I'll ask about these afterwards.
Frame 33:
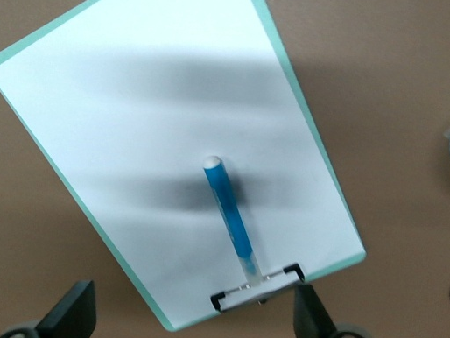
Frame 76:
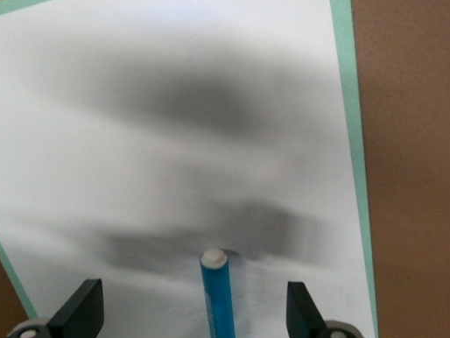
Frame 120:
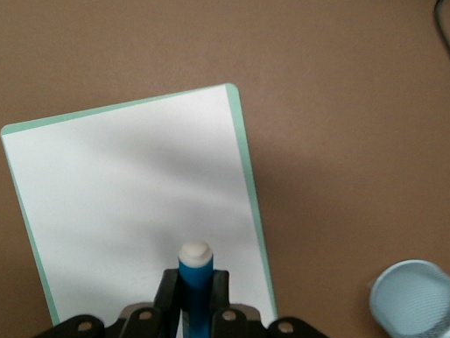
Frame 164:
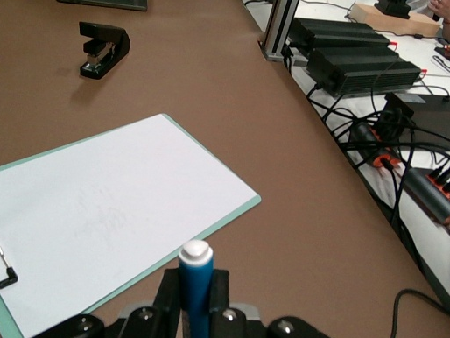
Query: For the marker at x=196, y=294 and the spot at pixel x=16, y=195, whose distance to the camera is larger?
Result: the spot at pixel x=16, y=195
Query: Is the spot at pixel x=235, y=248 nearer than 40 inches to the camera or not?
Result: yes
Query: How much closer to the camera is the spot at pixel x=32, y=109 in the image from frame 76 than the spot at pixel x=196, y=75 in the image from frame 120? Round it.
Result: 5 inches
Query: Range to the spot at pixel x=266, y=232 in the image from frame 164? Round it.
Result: about 16 inches
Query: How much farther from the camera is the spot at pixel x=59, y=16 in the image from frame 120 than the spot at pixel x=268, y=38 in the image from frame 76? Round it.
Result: 5 inches
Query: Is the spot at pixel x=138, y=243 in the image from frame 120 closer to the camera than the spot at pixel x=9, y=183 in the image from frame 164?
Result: yes
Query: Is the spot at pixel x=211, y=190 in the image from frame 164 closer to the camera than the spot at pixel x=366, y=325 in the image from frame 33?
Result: no
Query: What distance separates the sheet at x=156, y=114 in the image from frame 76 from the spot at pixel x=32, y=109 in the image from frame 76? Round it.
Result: about 3 inches
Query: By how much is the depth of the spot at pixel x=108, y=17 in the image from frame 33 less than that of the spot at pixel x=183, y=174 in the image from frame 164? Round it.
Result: 8 inches
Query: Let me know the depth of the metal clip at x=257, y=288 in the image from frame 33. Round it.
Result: about 13 inches
